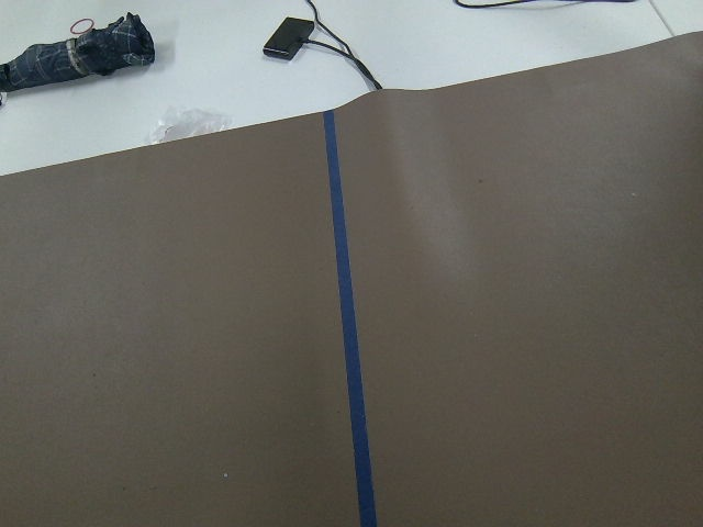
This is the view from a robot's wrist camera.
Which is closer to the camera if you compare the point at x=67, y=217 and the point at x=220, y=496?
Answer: The point at x=220, y=496.
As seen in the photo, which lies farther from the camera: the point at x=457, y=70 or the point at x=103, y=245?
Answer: The point at x=457, y=70.
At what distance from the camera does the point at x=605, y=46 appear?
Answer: Approx. 61.2 cm.
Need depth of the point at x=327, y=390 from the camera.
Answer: Approx. 35.4 cm.
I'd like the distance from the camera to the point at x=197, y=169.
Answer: Approx. 48.0 cm.
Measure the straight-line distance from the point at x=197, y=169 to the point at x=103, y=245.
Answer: Approx. 10.8 cm.
